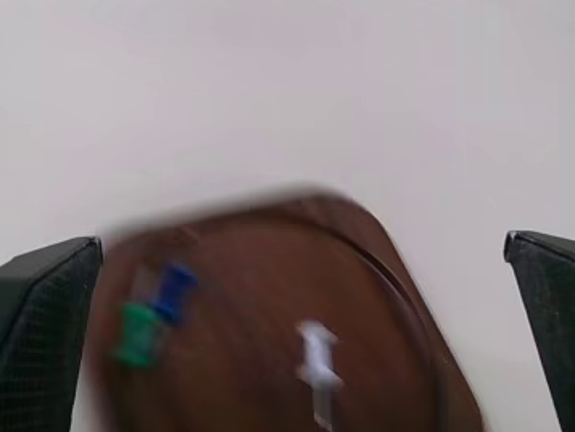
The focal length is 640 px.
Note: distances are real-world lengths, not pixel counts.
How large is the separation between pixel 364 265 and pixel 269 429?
0.054 m

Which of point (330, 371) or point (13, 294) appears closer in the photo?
point (13, 294)

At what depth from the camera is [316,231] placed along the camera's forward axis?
0.178 m

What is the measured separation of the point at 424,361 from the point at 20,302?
0.405ft

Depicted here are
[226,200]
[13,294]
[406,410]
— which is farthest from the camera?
[226,200]

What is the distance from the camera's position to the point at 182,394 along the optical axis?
14.4 centimetres

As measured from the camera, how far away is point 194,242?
0.164 m

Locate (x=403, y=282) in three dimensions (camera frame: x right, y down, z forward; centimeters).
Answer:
(3.3, 1.9, 18.7)

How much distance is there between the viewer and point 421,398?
0.536 ft

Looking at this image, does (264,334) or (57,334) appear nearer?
(57,334)

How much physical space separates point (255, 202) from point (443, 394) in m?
0.071

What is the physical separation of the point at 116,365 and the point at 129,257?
0.088ft

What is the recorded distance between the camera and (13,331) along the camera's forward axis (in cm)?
6.7

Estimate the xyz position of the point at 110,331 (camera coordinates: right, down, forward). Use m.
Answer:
(-0.042, 0.027, 0.146)

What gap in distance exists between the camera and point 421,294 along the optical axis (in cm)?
19.1

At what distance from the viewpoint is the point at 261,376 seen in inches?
6.01

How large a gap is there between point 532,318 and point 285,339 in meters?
0.073

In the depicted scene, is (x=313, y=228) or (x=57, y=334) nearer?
(x=57, y=334)

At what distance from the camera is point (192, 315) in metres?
0.154

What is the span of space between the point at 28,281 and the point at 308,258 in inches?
4.12

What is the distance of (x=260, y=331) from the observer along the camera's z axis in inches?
6.22

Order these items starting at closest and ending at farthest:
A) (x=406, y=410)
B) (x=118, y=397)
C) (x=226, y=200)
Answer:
(x=118, y=397), (x=406, y=410), (x=226, y=200)

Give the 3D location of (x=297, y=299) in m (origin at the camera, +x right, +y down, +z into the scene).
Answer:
(0.002, 0.022, 0.166)
